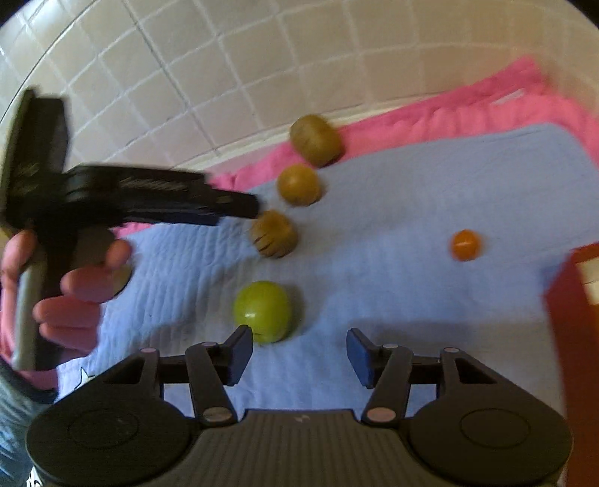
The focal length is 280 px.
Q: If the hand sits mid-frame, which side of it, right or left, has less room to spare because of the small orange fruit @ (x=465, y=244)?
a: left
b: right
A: b
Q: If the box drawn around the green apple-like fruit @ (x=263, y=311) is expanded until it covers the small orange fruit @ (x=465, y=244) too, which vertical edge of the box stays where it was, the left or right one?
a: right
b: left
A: b
